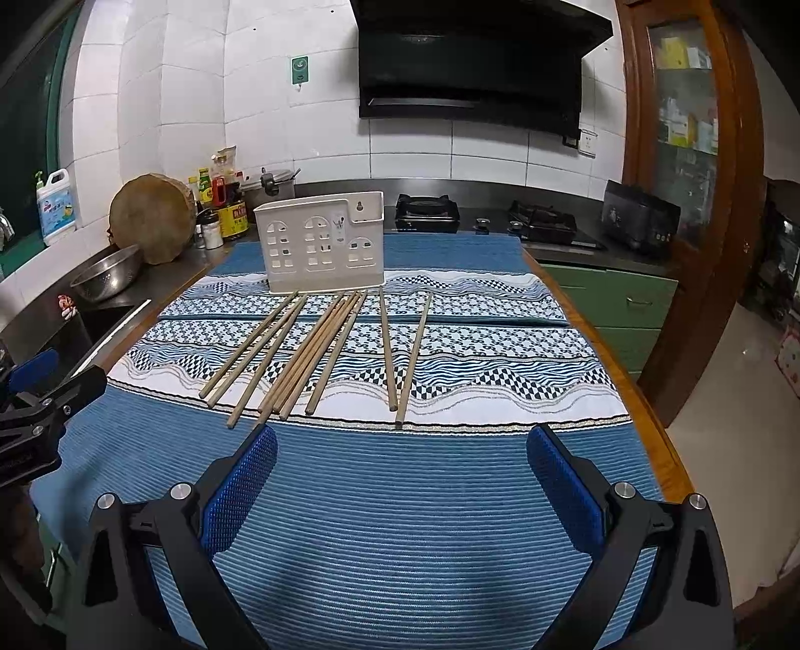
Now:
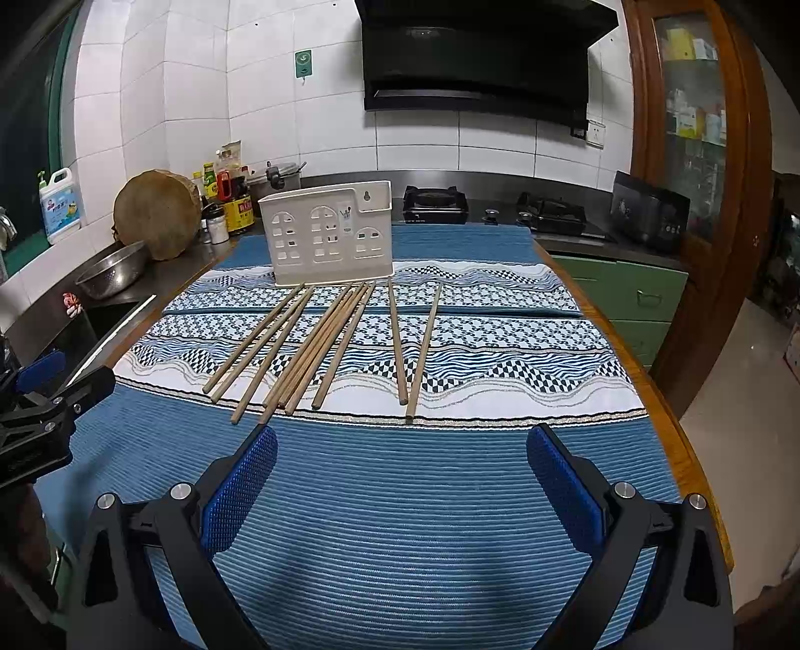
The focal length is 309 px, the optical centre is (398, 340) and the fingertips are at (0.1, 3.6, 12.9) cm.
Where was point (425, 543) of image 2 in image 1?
[414, 542]
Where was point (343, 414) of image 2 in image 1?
[335, 419]
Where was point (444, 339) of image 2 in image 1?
[433, 347]
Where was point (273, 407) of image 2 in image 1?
[268, 412]
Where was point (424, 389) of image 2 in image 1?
[413, 395]
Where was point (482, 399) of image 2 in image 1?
[469, 406]
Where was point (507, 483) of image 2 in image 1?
[493, 485]
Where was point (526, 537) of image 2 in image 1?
[512, 537]
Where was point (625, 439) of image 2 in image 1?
[609, 444]
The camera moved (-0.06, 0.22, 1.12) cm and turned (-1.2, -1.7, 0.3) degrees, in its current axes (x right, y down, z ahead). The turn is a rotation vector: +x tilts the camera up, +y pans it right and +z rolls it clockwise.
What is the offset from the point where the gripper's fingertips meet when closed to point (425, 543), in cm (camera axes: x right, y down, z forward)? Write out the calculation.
Same point in image 1: (414, 542)
Lens distortion: too large to triangulate
Depth ~ 16.6 cm
Right of the camera ~ 1.7 cm
Down from the camera ~ 13.0 cm
Offset = (right, down, depth) - fingertips = (1.7, 13.0, 16.6) - (0.1, 3.6, 12.9) = (1.6, 9.4, 3.7) cm
Is that point where the fingertips would close? no
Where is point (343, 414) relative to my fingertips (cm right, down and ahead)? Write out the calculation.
Same point in image 1: (335, 419)
Lens distortion: small
Corrected for the turn = (335, 419) rotated by (1.2, 1.7, -0.3) degrees = (345, 412)
Parallax in x = 345 - 343 = 2 px, too small to triangulate
Depth ~ 26.0 cm
Right of the camera ~ -4.7 cm
Down from the camera ~ 6.4 cm
Offset = (right, down, depth) - fingertips = (-4.7, 6.4, 26.0) - (0.1, 3.6, 12.9) = (-4.8, 2.8, 13.1) cm
Is that point where the fingertips would close? no
